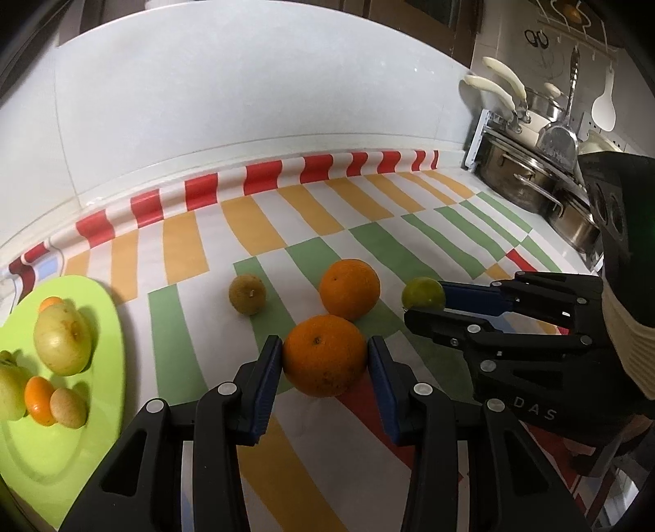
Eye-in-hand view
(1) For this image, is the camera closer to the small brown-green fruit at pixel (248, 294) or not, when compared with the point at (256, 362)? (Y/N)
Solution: N
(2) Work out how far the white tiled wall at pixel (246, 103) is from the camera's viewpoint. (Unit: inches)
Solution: I'd say 8.7 inches.
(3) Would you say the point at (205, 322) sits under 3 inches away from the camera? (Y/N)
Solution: N
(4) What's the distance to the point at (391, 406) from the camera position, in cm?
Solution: I'd estimate 7.1 centimeters.
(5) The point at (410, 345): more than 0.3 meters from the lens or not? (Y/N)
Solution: N
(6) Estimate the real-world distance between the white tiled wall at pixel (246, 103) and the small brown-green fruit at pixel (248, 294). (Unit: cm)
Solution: Straight line: 21.8 centimeters.
